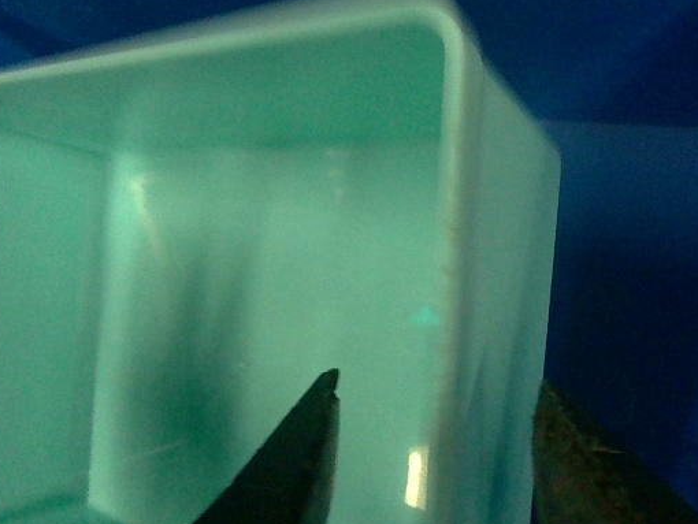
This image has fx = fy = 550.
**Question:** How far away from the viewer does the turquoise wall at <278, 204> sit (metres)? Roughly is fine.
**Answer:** 0.25 m

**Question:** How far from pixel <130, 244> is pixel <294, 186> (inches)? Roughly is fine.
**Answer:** 5 in

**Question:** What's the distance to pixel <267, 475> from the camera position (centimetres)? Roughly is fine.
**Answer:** 7 cm

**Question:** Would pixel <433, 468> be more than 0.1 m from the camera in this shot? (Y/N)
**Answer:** N

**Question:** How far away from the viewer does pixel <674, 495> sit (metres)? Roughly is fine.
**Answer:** 0.07 m

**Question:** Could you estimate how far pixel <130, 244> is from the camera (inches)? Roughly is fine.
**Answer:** 12 in

